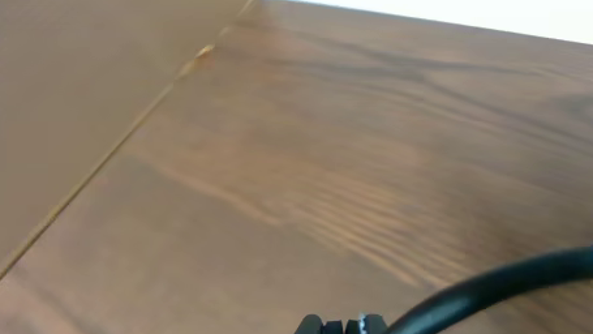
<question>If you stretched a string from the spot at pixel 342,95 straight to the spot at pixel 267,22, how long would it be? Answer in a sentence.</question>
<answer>A straight line from the spot at pixel 342,95 to the spot at pixel 267,22 would be 8.8 inches long.</answer>
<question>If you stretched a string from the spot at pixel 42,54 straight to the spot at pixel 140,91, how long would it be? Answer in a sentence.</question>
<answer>A straight line from the spot at pixel 42,54 to the spot at pixel 140,91 would be 5.1 inches long.</answer>
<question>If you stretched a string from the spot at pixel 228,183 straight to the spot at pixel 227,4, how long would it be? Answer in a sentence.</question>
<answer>A straight line from the spot at pixel 228,183 to the spot at pixel 227,4 would be 13.1 inches long.</answer>
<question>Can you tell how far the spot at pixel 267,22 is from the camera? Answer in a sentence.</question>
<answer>The camera sees the spot at pixel 267,22 at a depth of 27.0 inches.</answer>
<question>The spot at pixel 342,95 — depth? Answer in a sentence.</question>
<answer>Measured from the camera, the spot at pixel 342,95 is 21.2 inches away.</answer>
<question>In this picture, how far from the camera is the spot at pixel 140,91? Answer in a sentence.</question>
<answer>The range from the camera to the spot at pixel 140,91 is 24.7 inches.</answer>
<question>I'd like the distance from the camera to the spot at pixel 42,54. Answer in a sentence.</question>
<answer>The z-distance from the camera to the spot at pixel 42,54 is 20.5 inches.</answer>
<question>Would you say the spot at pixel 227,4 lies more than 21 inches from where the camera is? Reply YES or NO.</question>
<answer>YES</answer>
